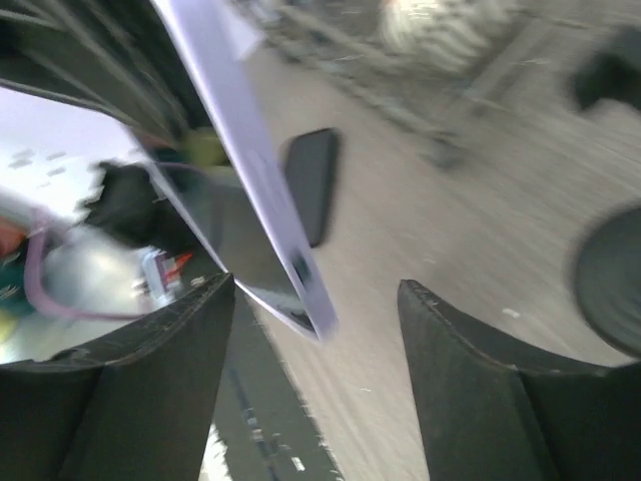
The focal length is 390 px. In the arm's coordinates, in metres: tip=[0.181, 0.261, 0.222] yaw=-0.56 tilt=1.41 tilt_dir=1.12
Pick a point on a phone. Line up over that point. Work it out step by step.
Phone: at (312, 152)
Spot straight below the gripper: (314, 287)
Gap right in the picture ≈ -0.122 m
Gap up in the picture ≈ 0.257 m
Picture right, in the arm's axes = (cos(yaw), sin(yaw)) = (cos(-0.56), sin(-0.56)) = (0.847, -0.531)
Picture up, in the arm's axes = (-sin(yaw), cos(yaw)) = (0.531, 0.847)
Move = gap right * picture right + gap up * picture up = -0.122 * (0.847, -0.531) + 0.257 * (0.531, 0.847) = (0.033, 0.282) m
New position = tip + move = (0.181, 0.261) + (0.033, 0.282) = (0.214, 0.543) m
Distance to move = sqrt(0.033^2 + 0.282^2) = 0.284 m
Lined up already (within 0.02 m)? 0.284 >= 0.02, so no
